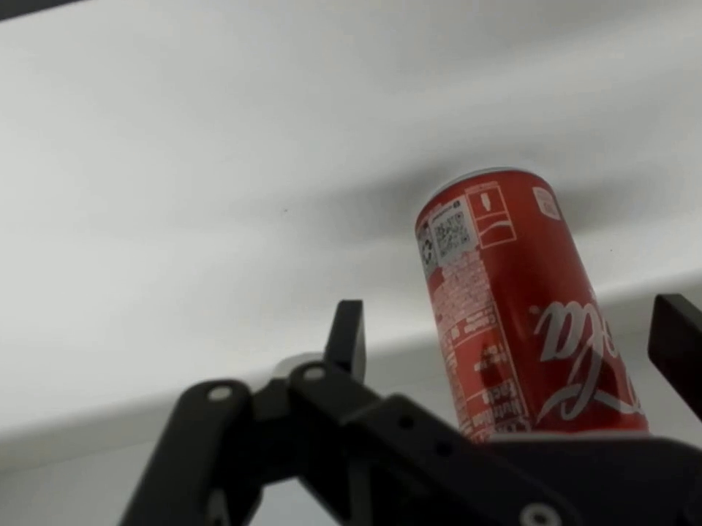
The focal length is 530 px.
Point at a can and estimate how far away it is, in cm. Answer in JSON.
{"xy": [518, 291], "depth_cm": 17.3}
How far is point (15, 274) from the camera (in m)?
0.202
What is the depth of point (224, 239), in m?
0.205
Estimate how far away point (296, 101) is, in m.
0.155
